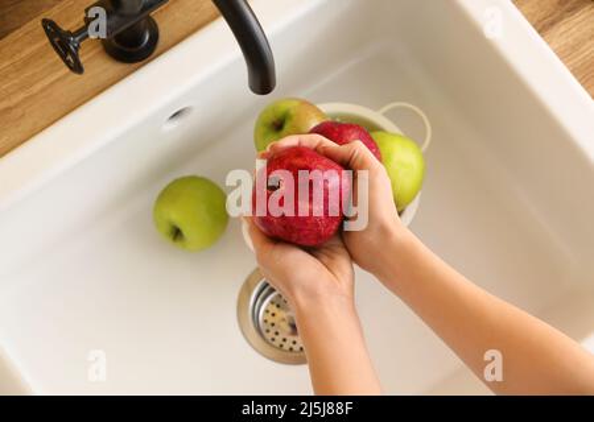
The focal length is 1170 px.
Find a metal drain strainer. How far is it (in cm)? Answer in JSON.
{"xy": [268, 322], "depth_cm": 128.5}
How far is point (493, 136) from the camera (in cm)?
127.0
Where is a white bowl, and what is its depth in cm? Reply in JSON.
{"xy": [371, 125], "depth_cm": 123.1}
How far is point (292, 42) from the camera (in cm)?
120.9
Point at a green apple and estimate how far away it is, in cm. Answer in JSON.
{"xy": [401, 165], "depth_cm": 119.1}
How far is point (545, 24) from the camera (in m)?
1.18
